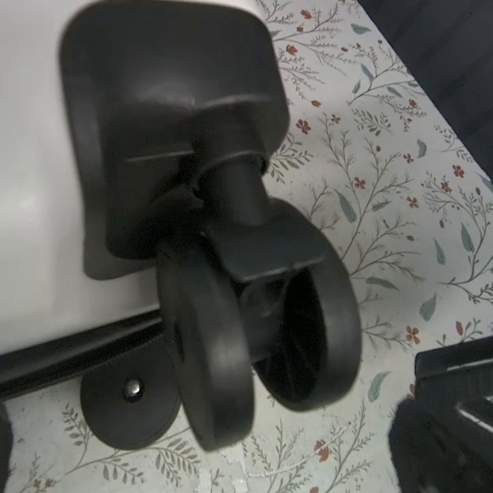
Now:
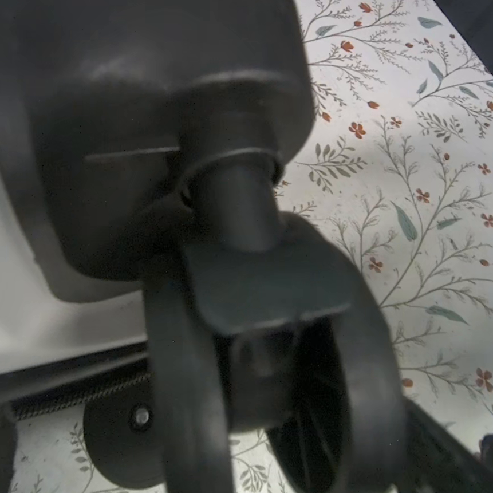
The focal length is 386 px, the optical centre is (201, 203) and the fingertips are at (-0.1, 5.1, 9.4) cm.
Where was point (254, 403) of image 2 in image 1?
[257, 337]
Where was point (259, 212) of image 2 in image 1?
[255, 197]
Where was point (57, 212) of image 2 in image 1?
[110, 203]
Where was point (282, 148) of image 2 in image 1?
[267, 150]
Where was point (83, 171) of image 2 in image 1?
[121, 171]
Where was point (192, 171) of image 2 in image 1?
[204, 169]
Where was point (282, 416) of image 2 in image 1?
[274, 347]
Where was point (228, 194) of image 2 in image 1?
[232, 185]
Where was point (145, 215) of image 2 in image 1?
[158, 204]
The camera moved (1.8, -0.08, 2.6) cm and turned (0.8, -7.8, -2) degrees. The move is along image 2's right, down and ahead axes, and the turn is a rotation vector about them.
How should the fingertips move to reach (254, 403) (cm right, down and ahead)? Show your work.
Match in image 1: (257, 337)
Lens distortion: small
With the camera's turn undone = (257, 337) rotated by (-0.8, 7.8, 2) degrees = (307, 350)
Parallax in x = 307 - 254 = 53 px
Pixels from centre = 307 - 201 = 106 px
Depth = (focal length * move right - pixels from centre * move ahead) / parallax = (386 * 1.8 - 106 * 2.6) / 53 = (694.8 - 275.6) / 53 = 419.2 / 53 = 7.9 cm
Right of the camera ~ 1.1 cm
Down from the camera ~ 3.8 cm
From the fingertips = (right, down, depth) - fingertips = (1.1, 3.8, 7.9) - (-0.1, 5.1, 9.4) = (1.2, -1.3, -1.5) cm
If I closed now, would that point be between the fingertips? maybe
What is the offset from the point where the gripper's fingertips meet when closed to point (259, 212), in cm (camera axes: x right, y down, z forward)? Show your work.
Match in image 1: (255, 197)
Lens distortion: small
With the camera's turn undone = (255, 197) rotated by (-0.8, 7.8, 2) degrees = (310, 205)
Parallax in x = 310 - 259 = 51 px
Pixels from centre = 310 - 201 = 109 px
Depth = (focal length * move right - pixels from centre * move ahead) / parallax = (386 * 1.8 - 109 * 2.6) / 51 = (694.8 - 283.4) / 51 = 411.4 / 51 = 8.1 cm
Right of the camera = (x - centre x) * depth / focal length = (259 - 201) * 8.1 / 386 = 1.2 cm
Down from the camera = (y - centre y) * depth / focal length = (212 - 203) * 8.1 / 386 = 0.2 cm
From the fingertips = (right, down, depth) - fingertips = (1.2, 0.2, 8.1) - (-0.1, 5.1, 9.4) = (1.3, -4.9, -1.3) cm
If I closed now, would that point be between the fingertips? no
